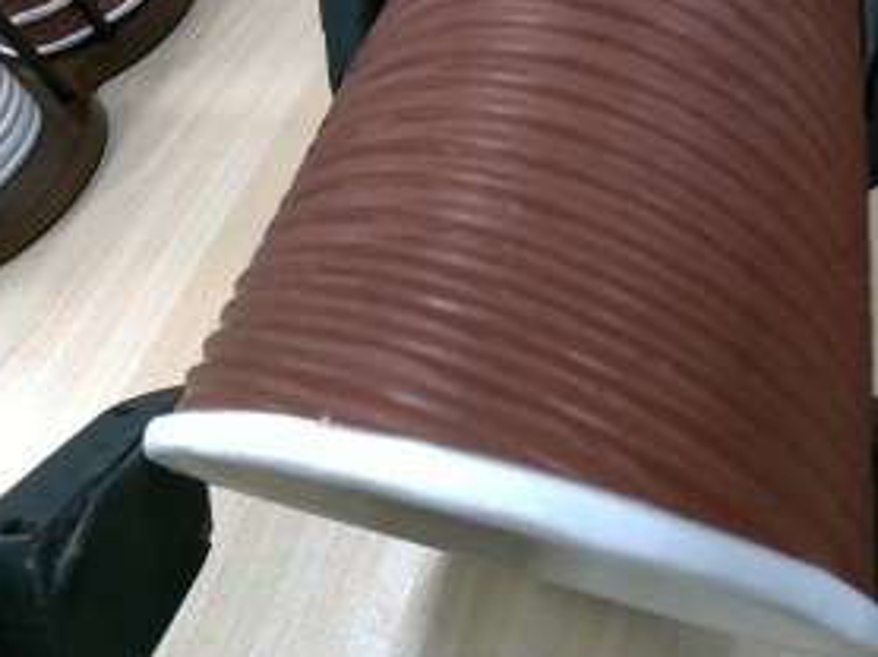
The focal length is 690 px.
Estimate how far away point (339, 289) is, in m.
0.060
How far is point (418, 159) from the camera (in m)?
0.063
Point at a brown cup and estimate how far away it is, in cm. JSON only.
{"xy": [547, 311], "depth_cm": 5.4}
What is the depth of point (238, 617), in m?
0.153
